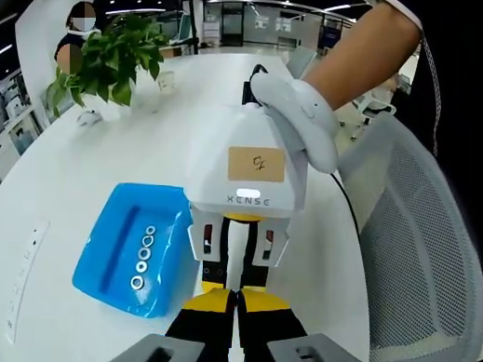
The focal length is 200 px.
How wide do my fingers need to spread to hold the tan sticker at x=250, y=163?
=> 1.5 centimetres
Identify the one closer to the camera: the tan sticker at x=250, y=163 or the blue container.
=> the tan sticker
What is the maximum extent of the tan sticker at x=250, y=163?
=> 2.5 centimetres
